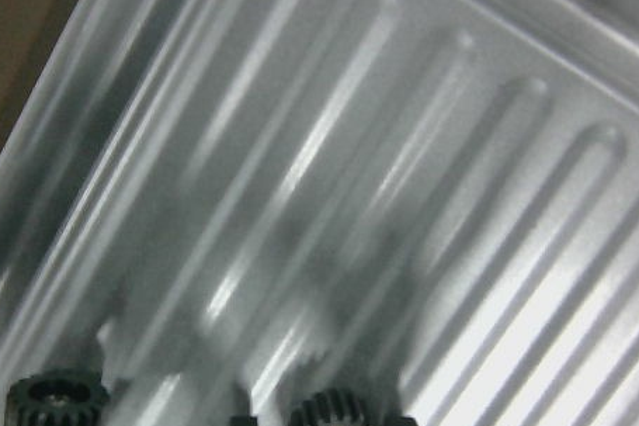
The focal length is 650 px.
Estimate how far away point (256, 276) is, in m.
0.15
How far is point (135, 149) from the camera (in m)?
0.14
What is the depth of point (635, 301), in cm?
15.2
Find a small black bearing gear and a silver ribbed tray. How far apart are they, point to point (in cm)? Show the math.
Small black bearing gear: at (52, 408), depth: about 13.7 cm
Silver ribbed tray: at (379, 138), depth: about 14.5 cm
Offset in the image plane: about 9.0 cm
Depth offset = 14.5 - 13.7 = 0.8 cm
Distance = sqrt(offset in the image plane^2 + depth offset^2) = sqrt(9.0^2 + 0.8^2) = 9.0 cm
